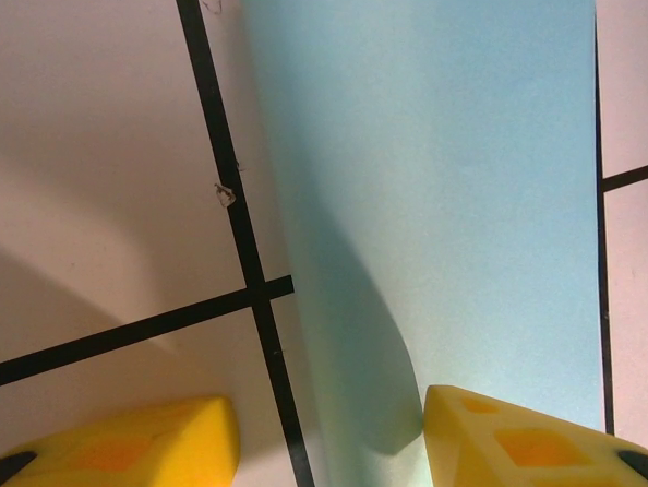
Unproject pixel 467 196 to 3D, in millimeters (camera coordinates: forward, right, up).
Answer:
(104, 34, 11)

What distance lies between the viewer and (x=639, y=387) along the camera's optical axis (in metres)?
0.142

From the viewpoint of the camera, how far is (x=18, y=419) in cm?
7.4

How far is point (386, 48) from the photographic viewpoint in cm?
9.0

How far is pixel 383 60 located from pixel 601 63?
0.215 ft

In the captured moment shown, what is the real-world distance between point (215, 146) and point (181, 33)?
0.066ft

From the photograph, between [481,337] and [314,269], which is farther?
[481,337]

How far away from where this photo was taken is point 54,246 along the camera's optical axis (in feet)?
0.238

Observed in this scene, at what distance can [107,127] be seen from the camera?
0.073 m

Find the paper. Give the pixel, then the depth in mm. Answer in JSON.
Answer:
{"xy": [448, 202], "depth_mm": 102}

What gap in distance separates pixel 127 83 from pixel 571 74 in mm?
105

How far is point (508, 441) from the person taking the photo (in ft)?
0.234

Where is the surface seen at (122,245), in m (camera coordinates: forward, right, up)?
(0.077, -0.036, 0.000)

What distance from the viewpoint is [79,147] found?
0.072 m

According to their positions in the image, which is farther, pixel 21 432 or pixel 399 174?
pixel 399 174

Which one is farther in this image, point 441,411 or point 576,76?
point 576,76

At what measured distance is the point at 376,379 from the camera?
0.330 ft
